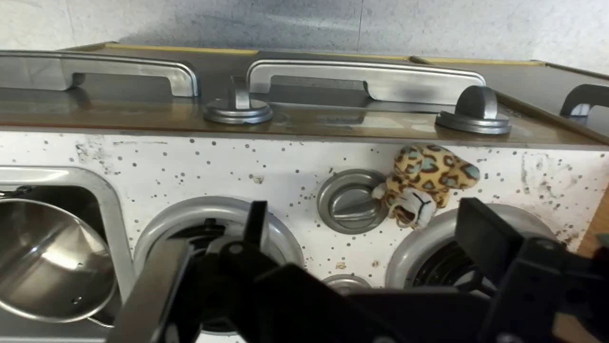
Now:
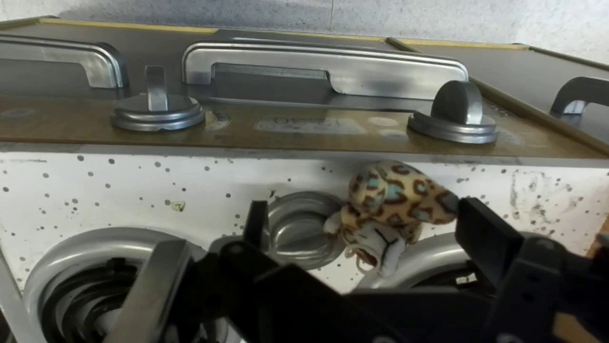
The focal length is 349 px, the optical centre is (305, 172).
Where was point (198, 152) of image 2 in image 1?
[276, 137]
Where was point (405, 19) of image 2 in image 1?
[427, 40]
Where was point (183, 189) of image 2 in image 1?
[264, 166]
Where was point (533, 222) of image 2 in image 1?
[541, 196]
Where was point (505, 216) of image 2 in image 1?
[517, 191]
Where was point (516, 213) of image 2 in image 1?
[527, 189]
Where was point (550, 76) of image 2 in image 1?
[562, 87]
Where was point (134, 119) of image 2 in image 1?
[224, 114]
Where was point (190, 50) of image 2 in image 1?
[254, 66]
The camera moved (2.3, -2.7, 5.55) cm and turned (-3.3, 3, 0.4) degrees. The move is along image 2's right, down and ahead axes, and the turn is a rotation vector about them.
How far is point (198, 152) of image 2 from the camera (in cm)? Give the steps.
Match in image 1: (276, 137)
Lens distortion: small
With the camera's turn undone = (276, 137) rotated by (3.3, -3, -0.4) degrees = (257, 117)
Disparity in x = 257 − 198 = 59 px
Pixels from centre = 257 − 305 = -48 px
Depth = (focal length × move right − pixels from centre × move ahead) ÷ disparity = (349 × 2.3 − (-48) × 5.55) ÷ 59 = (802.7 − (-266.4)) ÷ 59 = 1069.1 ÷ 59 = 18.1 cm
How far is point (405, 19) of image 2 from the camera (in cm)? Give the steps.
Match in image 1: (427, 40)
Lens distortion: small
With the camera's turn undone = (427, 40) rotated by (3.3, -3, -0.4) degrees = (408, 18)
Disparity in x = 408 − 405 = 3 px, too small to triangulate
Depth by eye ≈ 66.5 cm
